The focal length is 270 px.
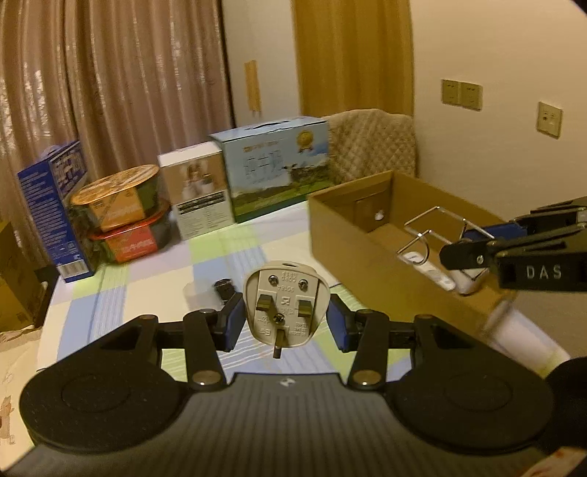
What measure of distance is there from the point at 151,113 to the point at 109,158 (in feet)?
1.089

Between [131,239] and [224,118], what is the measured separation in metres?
1.129

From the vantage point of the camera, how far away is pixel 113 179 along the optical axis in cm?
49.9

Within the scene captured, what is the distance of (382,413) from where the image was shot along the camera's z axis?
0.047m

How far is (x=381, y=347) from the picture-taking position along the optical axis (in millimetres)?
75

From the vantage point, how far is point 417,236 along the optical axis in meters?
0.526

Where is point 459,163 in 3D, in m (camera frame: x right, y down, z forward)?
(0.622, -0.249, 0.829)

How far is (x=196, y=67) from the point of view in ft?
4.091

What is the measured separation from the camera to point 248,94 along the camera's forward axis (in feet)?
3.478

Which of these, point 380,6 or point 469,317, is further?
point 380,6

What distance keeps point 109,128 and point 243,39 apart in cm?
81.9

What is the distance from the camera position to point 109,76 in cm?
104.4

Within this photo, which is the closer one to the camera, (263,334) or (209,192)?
(263,334)

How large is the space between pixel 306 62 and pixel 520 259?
783 mm

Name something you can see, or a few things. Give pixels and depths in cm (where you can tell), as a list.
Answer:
- white box (200, 191): 57.0 cm
- white three-pin plug (284, 297): 14.5 cm
- clear plastic cup (196, 292)
- open cardboard box (352, 235): 36.9 cm
- wire stand (435, 229)
- black toy car (225, 288): 43.8 cm

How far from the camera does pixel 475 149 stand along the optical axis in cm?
74.7

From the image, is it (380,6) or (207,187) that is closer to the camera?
(207,187)

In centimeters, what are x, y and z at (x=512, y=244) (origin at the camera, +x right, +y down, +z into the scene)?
(11.9, 0.7, 10.9)
